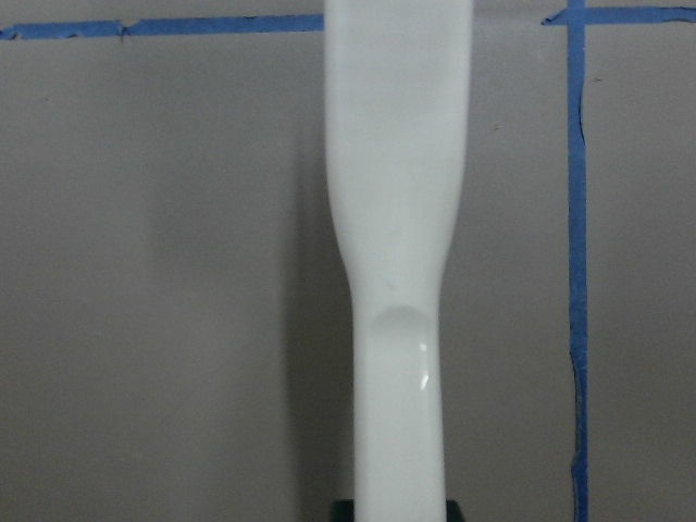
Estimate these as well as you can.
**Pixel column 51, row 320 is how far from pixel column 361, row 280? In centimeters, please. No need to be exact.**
24 cm or so.

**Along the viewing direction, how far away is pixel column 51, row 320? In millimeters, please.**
Looks like 305 mm.

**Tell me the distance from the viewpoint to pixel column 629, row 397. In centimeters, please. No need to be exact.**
Roughly 29 cm.

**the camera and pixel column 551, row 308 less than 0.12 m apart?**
No.

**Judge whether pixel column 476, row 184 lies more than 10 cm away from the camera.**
Yes.

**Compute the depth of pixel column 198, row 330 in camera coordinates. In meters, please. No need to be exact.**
I'd say 0.30 m.

